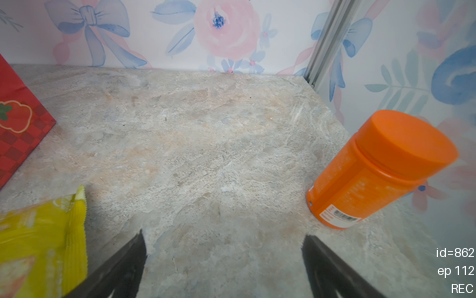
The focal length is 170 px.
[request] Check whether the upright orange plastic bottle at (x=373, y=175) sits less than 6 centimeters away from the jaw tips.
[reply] No
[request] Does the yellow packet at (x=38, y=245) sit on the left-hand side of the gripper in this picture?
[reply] Yes
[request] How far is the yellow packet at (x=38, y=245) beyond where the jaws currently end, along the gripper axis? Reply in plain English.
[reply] Looks like 1 centimeter.
